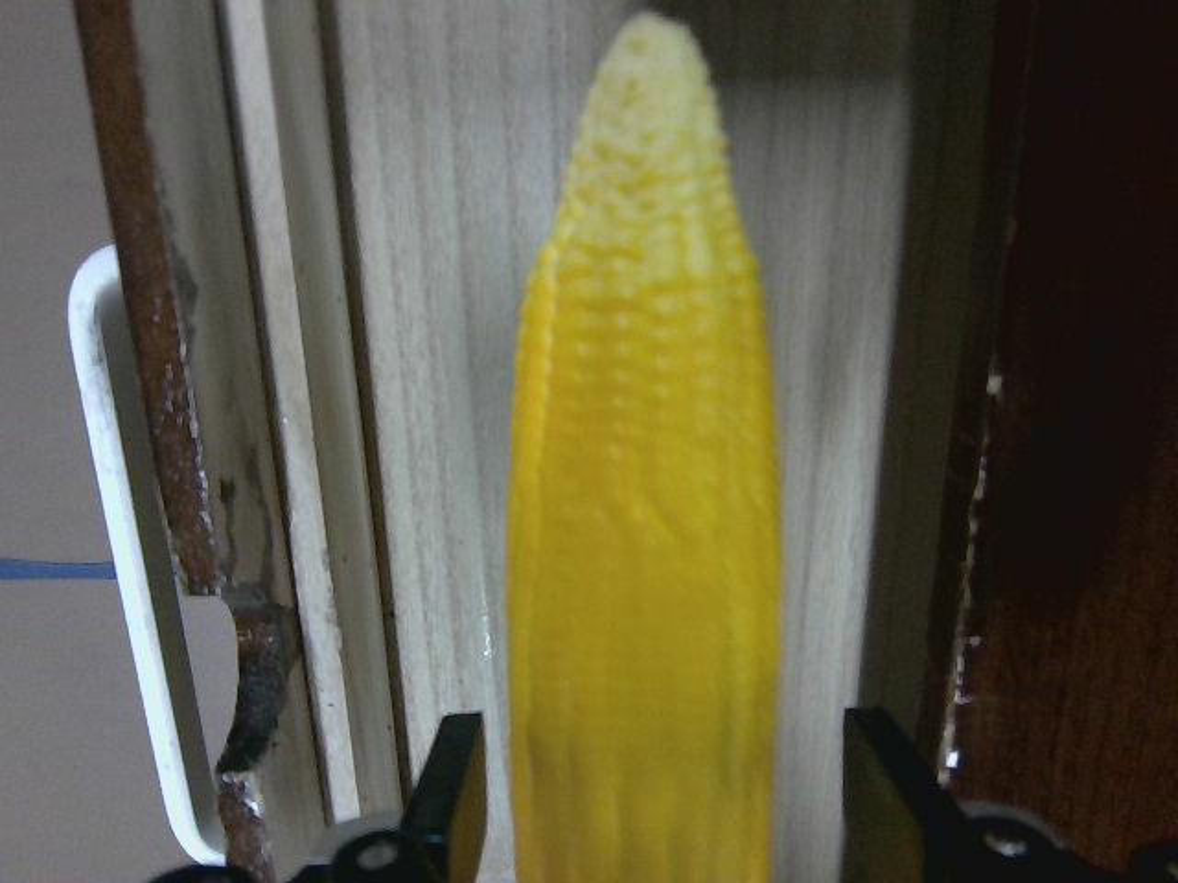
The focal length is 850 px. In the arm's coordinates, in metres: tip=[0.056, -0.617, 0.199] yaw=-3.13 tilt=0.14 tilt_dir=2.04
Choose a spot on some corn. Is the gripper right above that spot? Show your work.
Corn: at (645, 550)
Going straight down, the gripper lands at: (660, 750)
Gap right in the picture: about -0.003 m
Gap up in the picture: about 0.041 m
Picture right, in the arm's axes = (cos(yaw), sin(yaw)) = (cos(-3.13), sin(-3.13)) = (-1.000, -0.012)
Picture up, in the arm's axes = (-sin(yaw), cos(yaw)) = (0.012, -1.000)
Move = gap right * picture right + gap up * picture up = -0.003 * (-1.000, -0.012) + 0.041 * (0.012, -1.000) = (0.003, -0.041) m
Target = tip + move = (0.056, -0.617) + (0.003, -0.041) = (0.059, -0.658) m
Length of the move = sqrt(0.003^2 + (-0.041)^2) = 0.041 m
Lined up (within 0.02 m)? 0.041 >= 0.02, so no
